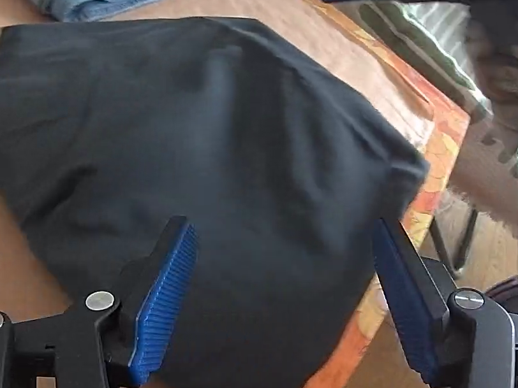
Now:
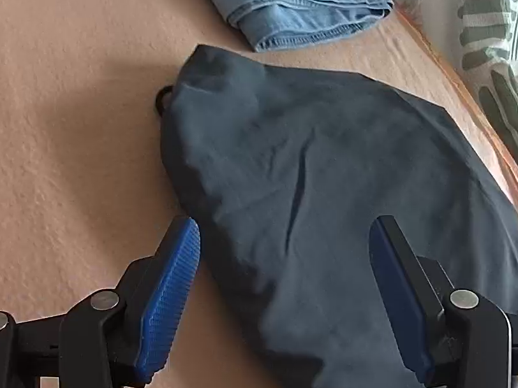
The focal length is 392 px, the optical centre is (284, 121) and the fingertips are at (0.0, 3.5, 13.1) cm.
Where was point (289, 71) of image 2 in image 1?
[81, 29]
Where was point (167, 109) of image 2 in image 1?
out of view
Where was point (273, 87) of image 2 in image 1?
[65, 46]
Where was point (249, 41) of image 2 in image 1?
[58, 19]
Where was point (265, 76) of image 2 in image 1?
[56, 39]
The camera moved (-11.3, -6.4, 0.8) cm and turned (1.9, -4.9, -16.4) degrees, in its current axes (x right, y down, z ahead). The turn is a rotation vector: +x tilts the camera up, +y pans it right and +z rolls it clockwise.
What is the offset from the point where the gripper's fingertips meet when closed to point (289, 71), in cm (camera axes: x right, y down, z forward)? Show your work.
Match in image 1: (81, 29)
Lens distortion: too large to triangulate
Depth by eye ≈ 27.7 cm
Right of the camera = (x - centre x) × depth / focal length = (289 - 284) × 27.7 / 392 = 0.4 cm
Down from the camera = (y - centre y) × depth / focal length = (71 - 121) × 27.7 / 392 = -3.5 cm
From the fingertips = (right, down, depth) - fingertips = (0.4, -3.5, 27.7) - (0.0, 3.5, 13.1) = (0.4, -7.0, 14.6) cm
Is that point where the fingertips would close? no
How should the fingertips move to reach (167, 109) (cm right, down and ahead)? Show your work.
Match in image 1: out of view, so can't triangulate
Depth by eye ≈ 19.7 cm
Right of the camera ≈ -6.1 cm
Down from the camera ≈ -0.6 cm
From the fingertips = (right, down, depth) - fingertips = (-6.1, -0.6, 19.7) - (0.0, 3.5, 13.1) = (-6.1, -4.1, 6.6) cm
Is that point where the fingertips would close? no
